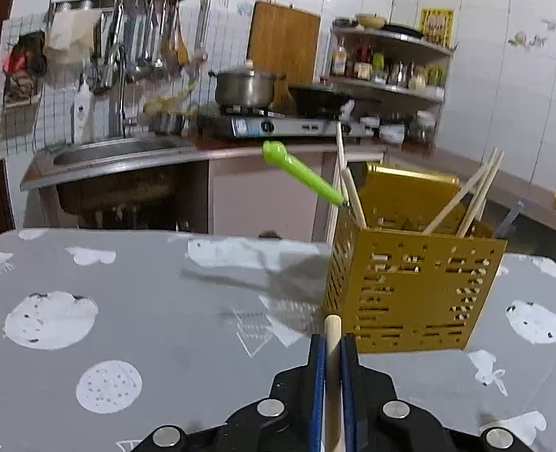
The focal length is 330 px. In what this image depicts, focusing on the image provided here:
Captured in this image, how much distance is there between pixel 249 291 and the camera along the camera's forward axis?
0.372 m

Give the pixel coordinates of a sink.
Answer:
(114, 152)

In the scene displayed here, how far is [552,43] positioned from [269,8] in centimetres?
152.8

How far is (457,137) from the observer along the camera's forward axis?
1.773 metres

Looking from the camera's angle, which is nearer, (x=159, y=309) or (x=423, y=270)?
(x=423, y=270)

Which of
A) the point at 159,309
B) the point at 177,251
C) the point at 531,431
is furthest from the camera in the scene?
the point at 177,251

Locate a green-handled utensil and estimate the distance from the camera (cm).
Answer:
[298, 170], 26.7 cm

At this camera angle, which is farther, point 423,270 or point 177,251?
point 177,251

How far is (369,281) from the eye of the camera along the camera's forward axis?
0.871 ft

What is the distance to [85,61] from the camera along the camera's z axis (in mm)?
1109

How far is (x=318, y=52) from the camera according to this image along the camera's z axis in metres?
1.795

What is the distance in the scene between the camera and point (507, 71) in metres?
1.416

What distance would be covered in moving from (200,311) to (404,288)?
20.3 cm

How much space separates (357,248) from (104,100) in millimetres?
1412

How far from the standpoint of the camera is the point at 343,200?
0.282m

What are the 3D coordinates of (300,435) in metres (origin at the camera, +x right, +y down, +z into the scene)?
(0.004, 0.049, 0.068)

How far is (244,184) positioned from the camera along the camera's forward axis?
122.6 cm

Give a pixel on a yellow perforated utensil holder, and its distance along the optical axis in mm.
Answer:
[412, 291], 270 mm

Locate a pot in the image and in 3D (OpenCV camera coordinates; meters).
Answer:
[244,86], at (-0.144, -0.548, 1.236)

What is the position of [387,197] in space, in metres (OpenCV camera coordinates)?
(0.106, -0.030, 0.316)

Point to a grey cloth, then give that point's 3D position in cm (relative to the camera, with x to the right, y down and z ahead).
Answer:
[142,340], at (-13.3, 10.4, 28.7)

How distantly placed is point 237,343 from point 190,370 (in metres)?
0.054
